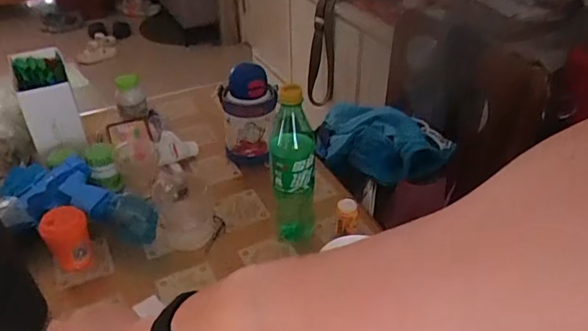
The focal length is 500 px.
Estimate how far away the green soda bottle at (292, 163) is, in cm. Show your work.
Endpoints: (292, 83), (292, 244)
True size ≈ 22.2 cm
Size in pixels = 244 − 83 = 161 px
Distance = focal length × true size ÷ size in pixels = 500 × 22.2 ÷ 161 = 68.9 cm
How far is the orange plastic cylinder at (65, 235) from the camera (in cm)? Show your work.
Endpoints: (67, 205), (68, 272)
True size ≈ 9.3 cm
Size in pixels = √((68 − 67)² + (272 − 205)²) = 67 px
Distance = focal length × true size ÷ size in pixels = 500 × 9.3 ÷ 67 = 69.4 cm
